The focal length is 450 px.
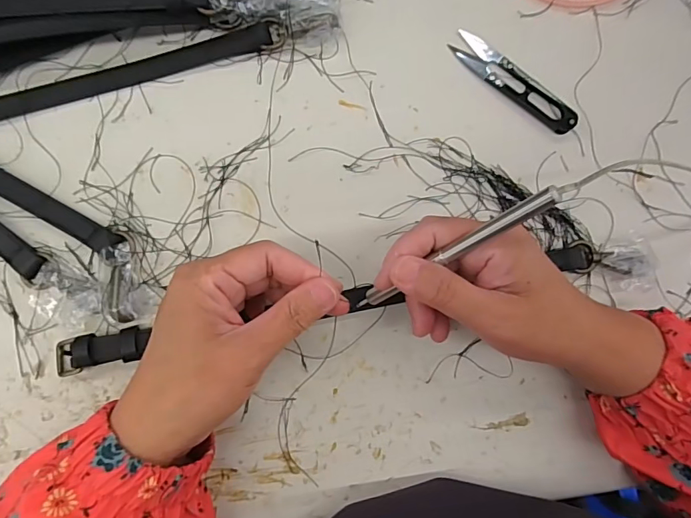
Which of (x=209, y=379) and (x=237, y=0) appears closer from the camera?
(x=209, y=379)

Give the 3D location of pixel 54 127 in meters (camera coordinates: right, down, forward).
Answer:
(-0.190, -0.086, 0.291)

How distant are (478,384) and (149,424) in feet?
0.667

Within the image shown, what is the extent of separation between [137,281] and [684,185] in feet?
1.247

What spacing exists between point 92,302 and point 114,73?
15.3 cm

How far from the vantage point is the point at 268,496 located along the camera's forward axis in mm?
279

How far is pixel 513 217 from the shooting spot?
0.700ft

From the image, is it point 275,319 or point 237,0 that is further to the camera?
point 237,0

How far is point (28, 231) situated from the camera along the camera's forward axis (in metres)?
0.284

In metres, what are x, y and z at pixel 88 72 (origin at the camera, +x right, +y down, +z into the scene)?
(-0.171, -0.124, 0.296)

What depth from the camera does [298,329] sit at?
0.752 ft

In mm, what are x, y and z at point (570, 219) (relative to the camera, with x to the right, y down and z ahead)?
(157, -28, 311)

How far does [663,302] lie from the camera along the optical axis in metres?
0.306

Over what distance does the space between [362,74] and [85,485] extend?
11.24 inches

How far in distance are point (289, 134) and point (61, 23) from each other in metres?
0.154

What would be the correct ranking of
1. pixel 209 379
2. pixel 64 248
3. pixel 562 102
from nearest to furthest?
1. pixel 209 379
2. pixel 64 248
3. pixel 562 102

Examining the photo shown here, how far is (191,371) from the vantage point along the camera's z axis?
20.5 centimetres

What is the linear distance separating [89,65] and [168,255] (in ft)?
0.450

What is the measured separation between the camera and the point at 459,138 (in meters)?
0.312

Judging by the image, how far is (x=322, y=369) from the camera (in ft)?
0.959

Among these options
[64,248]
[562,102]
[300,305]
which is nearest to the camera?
[300,305]

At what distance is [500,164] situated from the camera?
1.027ft

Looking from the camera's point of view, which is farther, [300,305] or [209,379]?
[300,305]
